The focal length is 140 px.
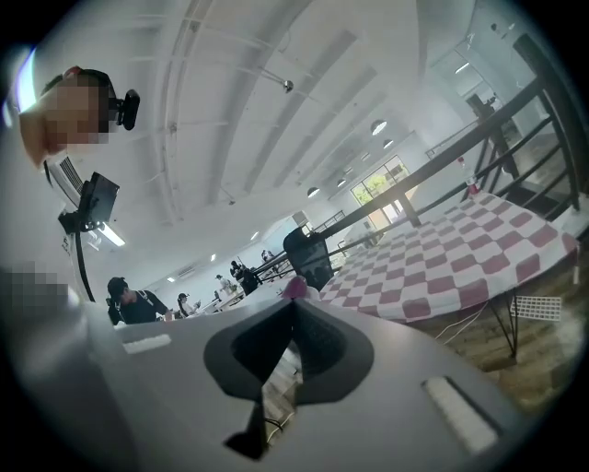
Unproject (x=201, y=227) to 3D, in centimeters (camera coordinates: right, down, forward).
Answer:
(-318.8, -19.6, 420.4)

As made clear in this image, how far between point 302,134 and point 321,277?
436.0 cm

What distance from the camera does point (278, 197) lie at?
19.907 feet

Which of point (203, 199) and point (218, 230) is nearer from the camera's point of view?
point (203, 199)

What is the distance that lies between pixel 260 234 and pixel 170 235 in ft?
10.825

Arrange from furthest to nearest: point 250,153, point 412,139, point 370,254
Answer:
point 412,139, point 250,153, point 370,254

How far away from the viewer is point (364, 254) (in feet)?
3.191

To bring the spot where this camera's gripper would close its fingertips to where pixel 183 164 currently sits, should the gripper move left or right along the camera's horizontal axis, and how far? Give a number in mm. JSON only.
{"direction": "left", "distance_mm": 2460}

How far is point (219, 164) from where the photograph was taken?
3.193m

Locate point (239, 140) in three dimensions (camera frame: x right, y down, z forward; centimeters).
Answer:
(-135.4, -225.5, 291.2)

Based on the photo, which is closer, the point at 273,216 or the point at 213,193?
the point at 213,193

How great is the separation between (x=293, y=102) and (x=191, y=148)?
261.5 cm

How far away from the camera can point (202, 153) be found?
2571mm

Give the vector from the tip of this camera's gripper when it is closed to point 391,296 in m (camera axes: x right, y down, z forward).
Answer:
(0.375, 0.189, 0.337)

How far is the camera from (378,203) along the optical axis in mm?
927

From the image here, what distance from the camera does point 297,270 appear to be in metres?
1.489

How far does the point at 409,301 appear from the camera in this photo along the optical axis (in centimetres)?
35.8

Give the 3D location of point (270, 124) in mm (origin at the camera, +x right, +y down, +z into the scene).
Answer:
(-653, -2807, 3067)

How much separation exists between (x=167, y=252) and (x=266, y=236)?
3.673m

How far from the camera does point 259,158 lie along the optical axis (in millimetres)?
4039

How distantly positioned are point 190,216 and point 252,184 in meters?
2.398

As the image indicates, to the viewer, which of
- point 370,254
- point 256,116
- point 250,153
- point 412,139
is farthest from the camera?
point 412,139

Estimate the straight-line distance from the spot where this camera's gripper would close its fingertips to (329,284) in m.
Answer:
0.896

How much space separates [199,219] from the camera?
13.648 feet

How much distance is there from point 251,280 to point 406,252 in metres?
2.924

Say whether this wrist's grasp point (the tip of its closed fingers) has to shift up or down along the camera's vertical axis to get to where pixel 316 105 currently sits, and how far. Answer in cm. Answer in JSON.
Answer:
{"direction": "up", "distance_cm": 345.5}
